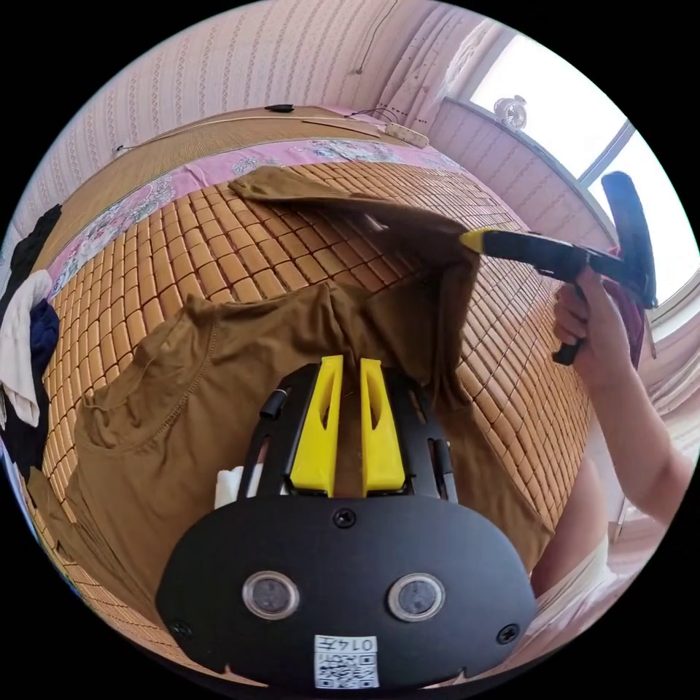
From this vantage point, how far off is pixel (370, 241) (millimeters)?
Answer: 242 mm
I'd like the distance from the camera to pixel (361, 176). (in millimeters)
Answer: 312 mm
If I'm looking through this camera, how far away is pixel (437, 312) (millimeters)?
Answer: 224 mm
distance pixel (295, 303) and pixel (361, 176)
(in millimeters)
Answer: 338 mm
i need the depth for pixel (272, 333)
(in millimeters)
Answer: 172 mm
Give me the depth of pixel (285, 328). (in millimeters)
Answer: 176 mm
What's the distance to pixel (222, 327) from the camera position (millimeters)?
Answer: 160 mm
